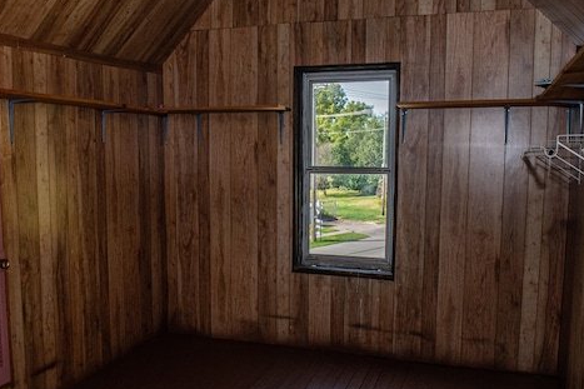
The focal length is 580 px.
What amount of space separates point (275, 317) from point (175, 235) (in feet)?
3.42

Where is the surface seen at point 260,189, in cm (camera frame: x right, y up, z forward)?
(-24, 4, 438)

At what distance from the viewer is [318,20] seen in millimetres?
4172

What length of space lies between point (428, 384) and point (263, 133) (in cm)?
211

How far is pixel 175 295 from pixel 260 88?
1801 millimetres

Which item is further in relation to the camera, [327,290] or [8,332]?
[327,290]

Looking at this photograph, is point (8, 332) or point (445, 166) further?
point (445, 166)

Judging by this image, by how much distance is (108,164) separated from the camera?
3959 mm

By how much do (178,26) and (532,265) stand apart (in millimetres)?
2990

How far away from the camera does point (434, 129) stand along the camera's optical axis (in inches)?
157

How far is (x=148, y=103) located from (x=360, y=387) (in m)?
2.58

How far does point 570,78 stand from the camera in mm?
2542

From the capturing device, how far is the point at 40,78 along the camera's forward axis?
131 inches

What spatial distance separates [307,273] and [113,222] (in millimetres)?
1458

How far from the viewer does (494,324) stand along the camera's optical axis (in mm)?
3930

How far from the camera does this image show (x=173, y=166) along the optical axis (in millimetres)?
4592

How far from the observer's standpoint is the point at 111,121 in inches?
157

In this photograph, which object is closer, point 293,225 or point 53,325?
point 53,325

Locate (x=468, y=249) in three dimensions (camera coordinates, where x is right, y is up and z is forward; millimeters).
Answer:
(1195, -375, 3951)

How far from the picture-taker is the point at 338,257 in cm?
437

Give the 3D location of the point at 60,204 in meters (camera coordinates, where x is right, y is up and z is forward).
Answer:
(-1.43, -0.06, 3.52)
